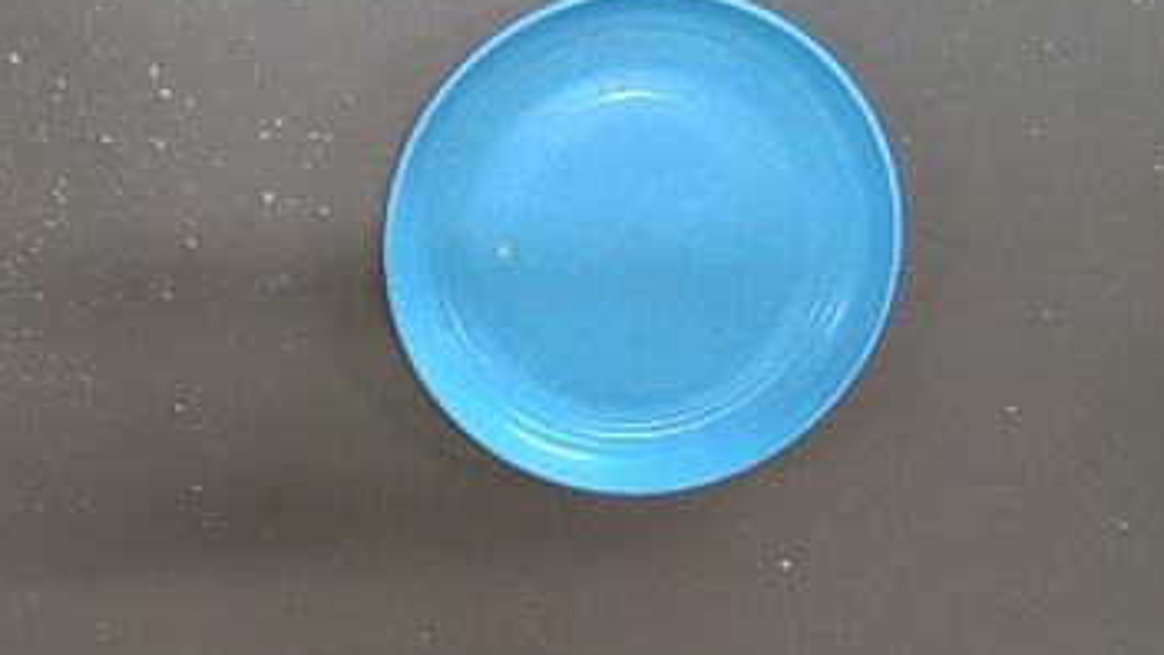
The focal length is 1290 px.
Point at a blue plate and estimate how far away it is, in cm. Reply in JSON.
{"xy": [646, 229], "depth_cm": 50.5}
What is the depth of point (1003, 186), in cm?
50.8
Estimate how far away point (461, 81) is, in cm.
47.8
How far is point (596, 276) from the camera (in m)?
0.511
